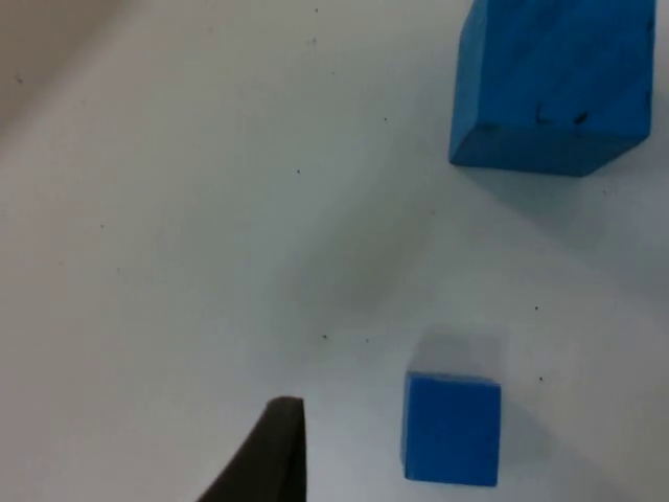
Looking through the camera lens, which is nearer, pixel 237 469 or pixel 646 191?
pixel 237 469

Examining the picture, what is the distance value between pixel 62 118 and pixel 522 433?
0.202 m

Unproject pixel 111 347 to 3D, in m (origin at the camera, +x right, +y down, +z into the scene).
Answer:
(-0.079, 0.028, 0.229)

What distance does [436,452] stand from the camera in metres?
0.199

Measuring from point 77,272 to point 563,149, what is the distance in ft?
0.563

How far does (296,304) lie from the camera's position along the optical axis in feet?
0.757

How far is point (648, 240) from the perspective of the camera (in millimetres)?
233

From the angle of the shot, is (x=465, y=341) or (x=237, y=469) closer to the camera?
(x=237, y=469)

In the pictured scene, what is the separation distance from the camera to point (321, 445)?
0.226 metres

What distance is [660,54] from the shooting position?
240 millimetres

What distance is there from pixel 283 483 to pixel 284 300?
0.149 meters

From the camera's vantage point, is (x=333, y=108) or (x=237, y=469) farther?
(x=333, y=108)

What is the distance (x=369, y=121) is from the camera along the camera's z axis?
0.780 ft

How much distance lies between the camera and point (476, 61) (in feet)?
0.637

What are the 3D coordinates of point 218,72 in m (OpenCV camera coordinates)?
(-0.043, -0.074, 0.240)

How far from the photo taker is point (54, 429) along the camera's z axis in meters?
0.226

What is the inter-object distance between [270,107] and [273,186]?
0.099 ft

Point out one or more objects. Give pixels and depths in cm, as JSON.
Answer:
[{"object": "small blue block", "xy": [452, 429], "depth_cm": 20.0}]
